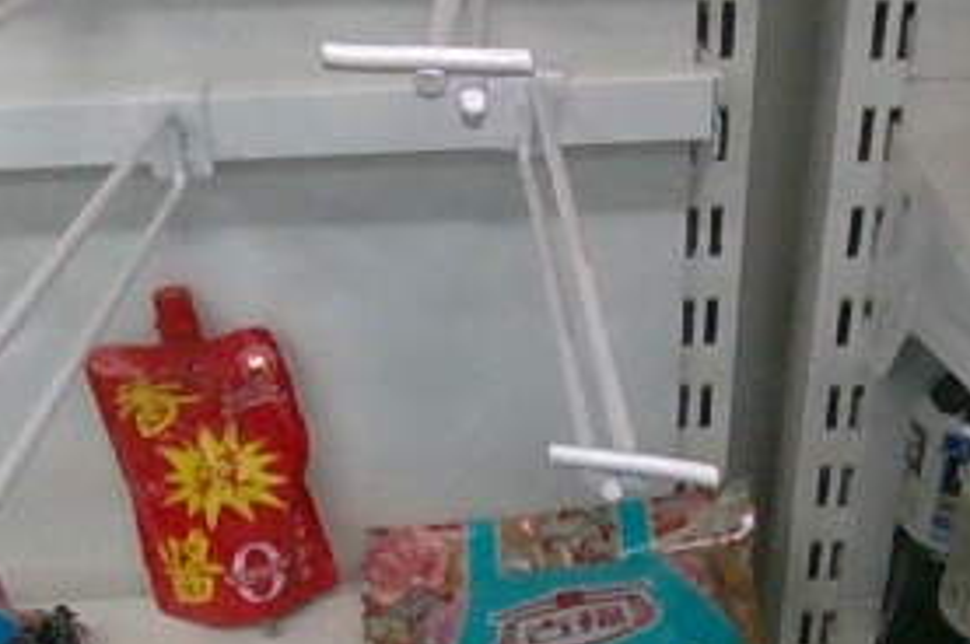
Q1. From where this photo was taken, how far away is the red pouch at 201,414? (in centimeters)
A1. About 66.5 cm.

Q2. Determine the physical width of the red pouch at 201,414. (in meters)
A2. About 0.089 m.

